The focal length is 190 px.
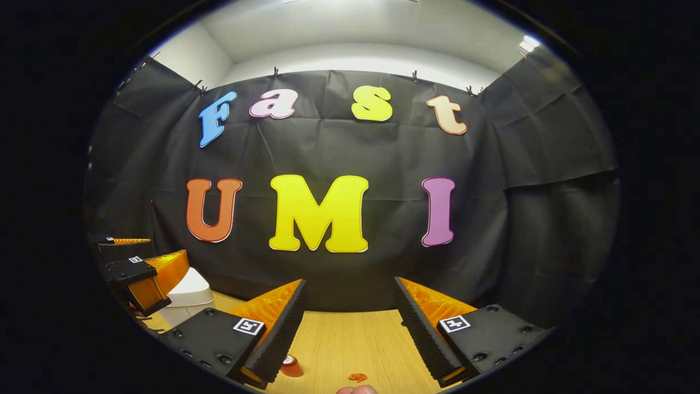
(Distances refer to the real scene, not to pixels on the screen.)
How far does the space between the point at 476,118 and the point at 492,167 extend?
0.360 metres

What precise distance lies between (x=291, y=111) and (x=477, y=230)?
1.064 meters

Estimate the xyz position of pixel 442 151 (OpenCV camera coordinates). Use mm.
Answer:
(424, -239, 734)

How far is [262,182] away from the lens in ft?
2.103

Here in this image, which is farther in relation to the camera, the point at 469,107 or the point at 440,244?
the point at 469,107

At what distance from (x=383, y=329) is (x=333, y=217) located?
56.1 cm

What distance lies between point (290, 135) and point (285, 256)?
21.57 inches

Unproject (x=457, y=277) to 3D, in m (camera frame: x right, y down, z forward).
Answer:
(0.513, 0.429, 0.666)

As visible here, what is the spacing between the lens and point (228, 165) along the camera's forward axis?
0.636m

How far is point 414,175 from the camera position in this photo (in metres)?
0.698

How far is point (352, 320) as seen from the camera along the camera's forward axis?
1.950ft

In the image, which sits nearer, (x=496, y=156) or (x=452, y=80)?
(x=496, y=156)

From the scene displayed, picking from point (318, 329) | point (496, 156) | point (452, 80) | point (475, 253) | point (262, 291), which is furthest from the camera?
point (452, 80)

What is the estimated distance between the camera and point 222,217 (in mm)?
596

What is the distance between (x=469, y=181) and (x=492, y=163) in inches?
9.64

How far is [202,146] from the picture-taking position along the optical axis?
629mm

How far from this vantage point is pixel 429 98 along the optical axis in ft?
2.669

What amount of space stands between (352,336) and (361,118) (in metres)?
1.020

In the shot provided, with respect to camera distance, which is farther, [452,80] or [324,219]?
[452,80]

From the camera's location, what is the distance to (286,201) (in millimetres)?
637

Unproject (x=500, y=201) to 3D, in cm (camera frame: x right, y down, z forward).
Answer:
(80.3, 2.1, 71.4)

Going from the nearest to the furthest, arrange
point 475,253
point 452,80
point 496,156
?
point 475,253
point 496,156
point 452,80

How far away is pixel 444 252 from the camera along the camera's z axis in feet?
2.205
